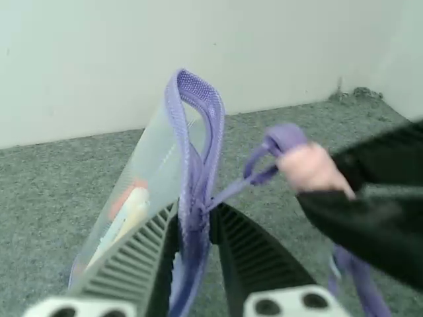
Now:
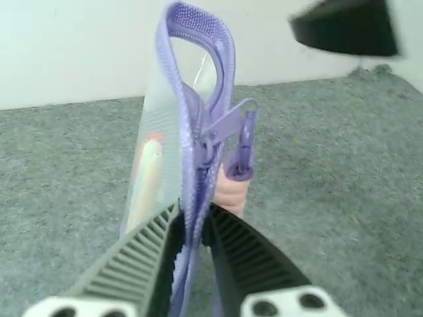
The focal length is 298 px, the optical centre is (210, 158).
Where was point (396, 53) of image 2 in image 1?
moved
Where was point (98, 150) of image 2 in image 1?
[67, 195]
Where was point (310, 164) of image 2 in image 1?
[293, 198]
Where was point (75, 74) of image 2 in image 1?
[43, 114]
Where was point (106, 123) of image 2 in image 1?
[77, 164]
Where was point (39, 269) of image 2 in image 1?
out of view
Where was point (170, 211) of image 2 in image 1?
on the gripper
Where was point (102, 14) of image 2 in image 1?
[69, 53]
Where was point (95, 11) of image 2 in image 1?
[61, 50]
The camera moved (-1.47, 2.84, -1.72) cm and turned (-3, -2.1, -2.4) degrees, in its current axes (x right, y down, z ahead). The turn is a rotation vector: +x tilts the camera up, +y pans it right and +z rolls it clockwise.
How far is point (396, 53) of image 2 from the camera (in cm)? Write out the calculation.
Match in image 1: it moved, so can't triangulate
Estimated depth ≈ 10.8 cm
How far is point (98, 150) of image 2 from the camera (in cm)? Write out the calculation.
Match in image 1: (67, 195)
Lens distortion: small
With the camera's turn undone = (67, 195) rotated by (3, 2.1, 2.4) degrees = (80, 173)
Parallax in y = 173 - 150 = 23 px
Pixels from centre = 173 - 158 = 15 px
Depth = (focal length × move down - pixels from centre × move ahead) / parallax = (298 × 2.84 - 15 × (-1.72)) / 23 = (846.32 - (-25.8)) / 23 = 872.12 / 23 = 37.9 cm
